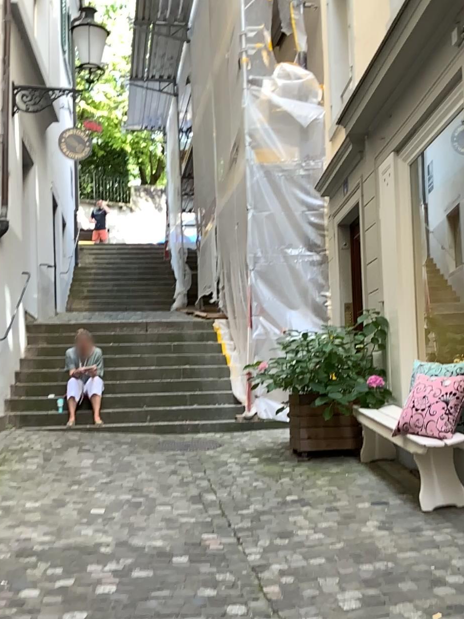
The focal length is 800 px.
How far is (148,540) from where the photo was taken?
435cm

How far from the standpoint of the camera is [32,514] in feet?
16.2

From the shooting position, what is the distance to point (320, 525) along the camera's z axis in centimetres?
451

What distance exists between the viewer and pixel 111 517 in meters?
4.82

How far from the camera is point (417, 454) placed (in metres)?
4.72

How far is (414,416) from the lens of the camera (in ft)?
15.5

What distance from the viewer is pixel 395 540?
4136 mm

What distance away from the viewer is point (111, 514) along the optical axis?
4.91 m
